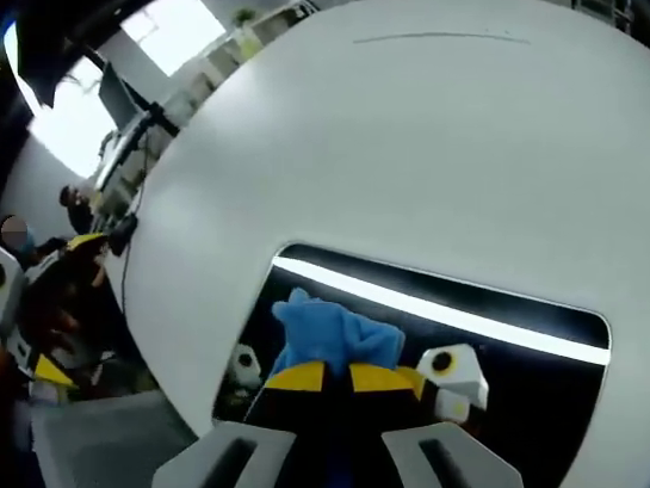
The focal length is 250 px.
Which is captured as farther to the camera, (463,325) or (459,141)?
(459,141)

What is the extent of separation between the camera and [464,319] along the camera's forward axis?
0.111 meters

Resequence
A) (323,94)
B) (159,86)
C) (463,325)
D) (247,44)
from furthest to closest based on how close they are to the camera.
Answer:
(159,86)
(247,44)
(323,94)
(463,325)

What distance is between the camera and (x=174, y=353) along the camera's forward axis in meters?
0.195

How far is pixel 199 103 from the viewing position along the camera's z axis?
388.2 centimetres

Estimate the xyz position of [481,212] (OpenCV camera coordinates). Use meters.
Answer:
(0.097, -0.020, 0.134)

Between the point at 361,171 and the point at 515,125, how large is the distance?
0.142 meters

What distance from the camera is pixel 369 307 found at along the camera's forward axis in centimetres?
13.7

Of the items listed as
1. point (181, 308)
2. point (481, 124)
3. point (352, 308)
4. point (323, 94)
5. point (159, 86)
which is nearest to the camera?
point (352, 308)

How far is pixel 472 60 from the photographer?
0.671 ft

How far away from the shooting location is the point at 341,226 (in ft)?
0.575

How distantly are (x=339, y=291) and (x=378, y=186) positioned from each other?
0.267 ft

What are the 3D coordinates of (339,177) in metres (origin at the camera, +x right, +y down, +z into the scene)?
(0.012, -0.054, 0.198)

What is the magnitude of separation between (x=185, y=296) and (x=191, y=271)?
0.027 meters

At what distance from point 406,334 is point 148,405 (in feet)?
0.811

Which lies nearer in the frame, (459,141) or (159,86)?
(459,141)

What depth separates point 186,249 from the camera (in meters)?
0.255

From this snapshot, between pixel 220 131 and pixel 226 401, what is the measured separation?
40.1cm

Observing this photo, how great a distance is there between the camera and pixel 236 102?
425mm

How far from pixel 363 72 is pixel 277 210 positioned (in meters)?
0.227

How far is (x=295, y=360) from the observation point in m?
0.108

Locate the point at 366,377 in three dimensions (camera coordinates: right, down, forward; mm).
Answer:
(17, 53, 89)

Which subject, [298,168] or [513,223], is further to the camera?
[298,168]
